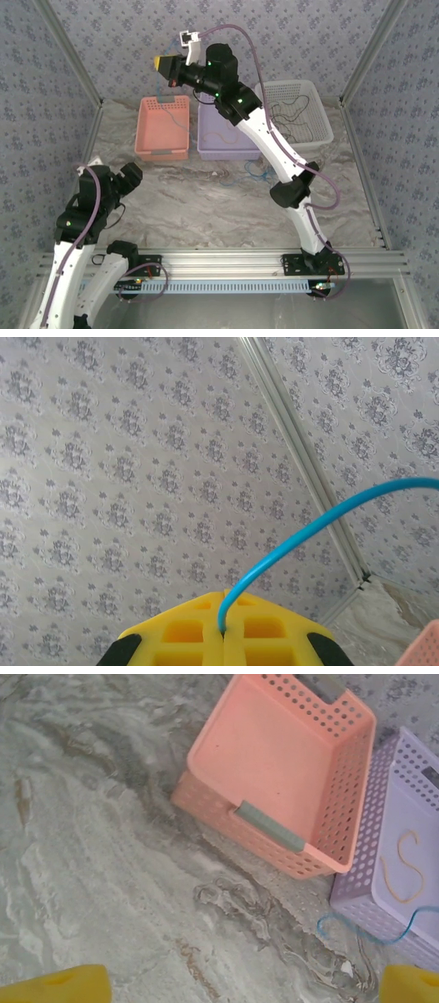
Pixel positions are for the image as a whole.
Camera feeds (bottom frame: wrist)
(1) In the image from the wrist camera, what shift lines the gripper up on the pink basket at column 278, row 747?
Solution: 2.0 inches right and 0.3 inches up to line up with the pink basket at column 278, row 747.
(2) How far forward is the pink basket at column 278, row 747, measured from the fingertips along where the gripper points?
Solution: About 17.5 inches.
